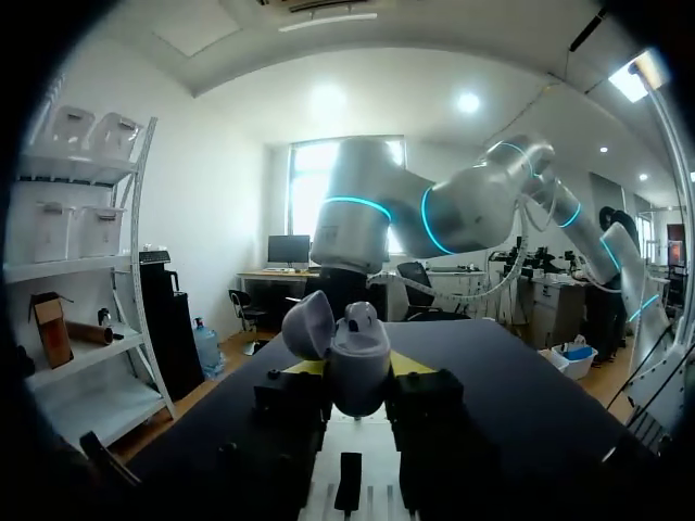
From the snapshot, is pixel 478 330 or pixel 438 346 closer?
pixel 438 346

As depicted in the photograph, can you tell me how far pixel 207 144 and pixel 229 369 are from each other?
82.25 inches

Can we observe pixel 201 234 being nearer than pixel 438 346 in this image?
No

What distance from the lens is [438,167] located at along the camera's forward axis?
2590 millimetres

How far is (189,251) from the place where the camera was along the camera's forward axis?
1623 millimetres

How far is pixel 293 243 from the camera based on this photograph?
8.653 feet

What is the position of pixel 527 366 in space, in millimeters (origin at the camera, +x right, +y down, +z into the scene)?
(357, 212, 349)

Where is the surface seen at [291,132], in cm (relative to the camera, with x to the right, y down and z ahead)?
(-84.9, -169.6, 248.1)

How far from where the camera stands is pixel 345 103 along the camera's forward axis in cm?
195.8

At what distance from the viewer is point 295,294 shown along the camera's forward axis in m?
2.56

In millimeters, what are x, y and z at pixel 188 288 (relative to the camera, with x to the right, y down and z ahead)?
(-1497, 199, 1608)

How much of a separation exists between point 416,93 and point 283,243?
2.25 metres

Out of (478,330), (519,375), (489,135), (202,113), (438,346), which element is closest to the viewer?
(519,375)

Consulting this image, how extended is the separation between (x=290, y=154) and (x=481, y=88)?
2527 mm

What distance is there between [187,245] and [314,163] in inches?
76.02

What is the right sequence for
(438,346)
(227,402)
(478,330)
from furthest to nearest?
(478,330) → (438,346) → (227,402)

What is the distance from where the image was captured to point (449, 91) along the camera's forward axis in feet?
5.26

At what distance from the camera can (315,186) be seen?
2829 millimetres

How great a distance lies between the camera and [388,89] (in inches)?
67.10

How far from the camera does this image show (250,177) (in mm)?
2426

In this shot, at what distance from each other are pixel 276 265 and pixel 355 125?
202.2 centimetres

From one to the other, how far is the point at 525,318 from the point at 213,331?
9.067ft

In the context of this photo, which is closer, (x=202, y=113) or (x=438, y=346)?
(x=438, y=346)
